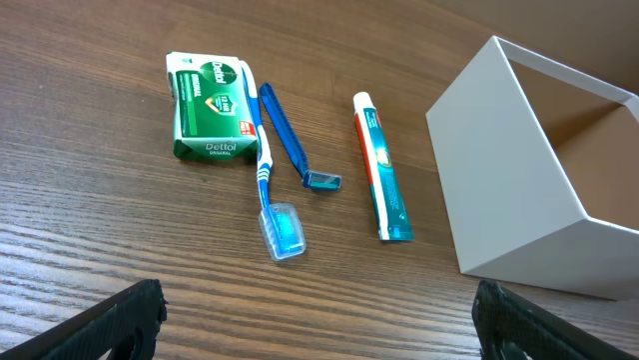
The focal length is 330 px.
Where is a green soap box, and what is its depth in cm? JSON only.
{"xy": [214, 128], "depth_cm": 21.8}
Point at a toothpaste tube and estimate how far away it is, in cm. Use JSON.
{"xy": [395, 231], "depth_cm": 24.8}
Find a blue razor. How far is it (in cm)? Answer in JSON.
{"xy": [320, 181], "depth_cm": 24.7}
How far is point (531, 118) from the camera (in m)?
0.23
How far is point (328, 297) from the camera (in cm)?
21.2
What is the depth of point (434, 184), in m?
0.31
